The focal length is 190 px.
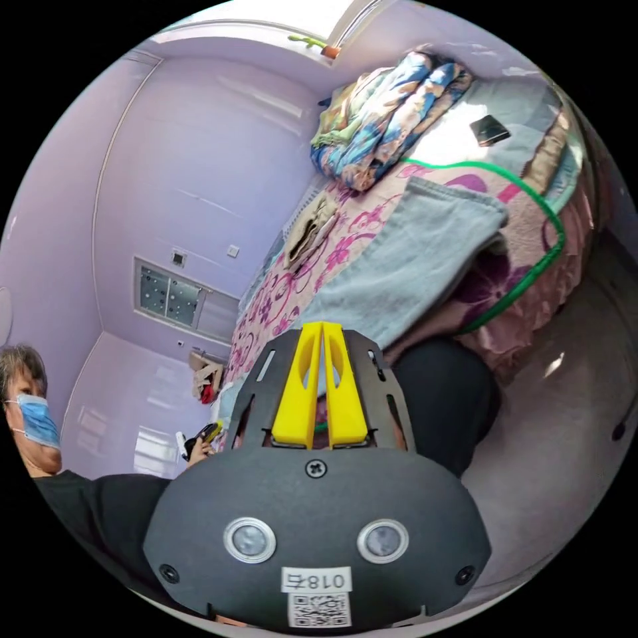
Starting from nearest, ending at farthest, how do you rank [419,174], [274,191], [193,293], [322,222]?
[419,174] → [322,222] → [274,191] → [193,293]

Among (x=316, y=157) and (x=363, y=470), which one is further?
(x=316, y=157)

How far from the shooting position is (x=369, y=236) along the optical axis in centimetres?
38.3

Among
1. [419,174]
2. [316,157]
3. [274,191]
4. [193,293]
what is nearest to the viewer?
[419,174]

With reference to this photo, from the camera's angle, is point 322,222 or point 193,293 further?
point 193,293

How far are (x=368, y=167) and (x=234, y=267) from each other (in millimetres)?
1586

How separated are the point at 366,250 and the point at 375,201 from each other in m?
0.197

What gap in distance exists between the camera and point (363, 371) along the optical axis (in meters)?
0.082

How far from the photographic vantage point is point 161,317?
74.55 inches

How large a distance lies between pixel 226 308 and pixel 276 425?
2182 millimetres

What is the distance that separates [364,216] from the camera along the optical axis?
17.22 inches

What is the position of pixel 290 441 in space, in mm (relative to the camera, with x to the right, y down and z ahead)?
(-10, 41, 58)

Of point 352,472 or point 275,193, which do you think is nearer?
point 352,472

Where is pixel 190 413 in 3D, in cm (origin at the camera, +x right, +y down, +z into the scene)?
(-175.9, 120.1, 207.9)

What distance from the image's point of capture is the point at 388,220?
1.018 ft

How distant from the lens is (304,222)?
1.991ft

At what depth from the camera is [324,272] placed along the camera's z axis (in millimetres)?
500

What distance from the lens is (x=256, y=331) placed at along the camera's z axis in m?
0.901

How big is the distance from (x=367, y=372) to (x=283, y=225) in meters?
1.678

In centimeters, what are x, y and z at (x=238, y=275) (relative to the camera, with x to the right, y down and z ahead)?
(-78.3, -49.6, 173.0)

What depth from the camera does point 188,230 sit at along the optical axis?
132.4cm

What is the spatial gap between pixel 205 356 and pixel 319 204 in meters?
2.491

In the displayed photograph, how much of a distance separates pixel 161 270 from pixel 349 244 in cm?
205.0
